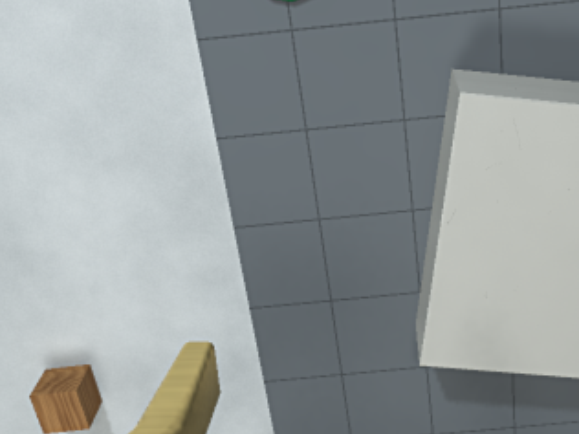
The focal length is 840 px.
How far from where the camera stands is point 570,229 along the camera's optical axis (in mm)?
333

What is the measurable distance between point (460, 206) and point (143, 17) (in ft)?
0.487

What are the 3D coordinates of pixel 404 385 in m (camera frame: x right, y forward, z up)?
(0.057, 0.414, -0.084)

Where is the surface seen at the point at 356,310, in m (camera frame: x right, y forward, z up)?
(0.032, 0.399, -0.044)

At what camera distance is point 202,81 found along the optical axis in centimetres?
36.2

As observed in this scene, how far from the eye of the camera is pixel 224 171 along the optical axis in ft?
1.233

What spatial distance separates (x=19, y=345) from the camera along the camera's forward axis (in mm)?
423

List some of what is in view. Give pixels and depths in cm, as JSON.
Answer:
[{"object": "box", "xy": [526, 222], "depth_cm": 33.3}, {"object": "block", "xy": [66, 400], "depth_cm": 40.7}]

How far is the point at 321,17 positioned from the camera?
1.132 ft

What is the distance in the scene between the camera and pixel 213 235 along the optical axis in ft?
1.281

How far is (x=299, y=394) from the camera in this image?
421 mm

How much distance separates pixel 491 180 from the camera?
12.88 inches
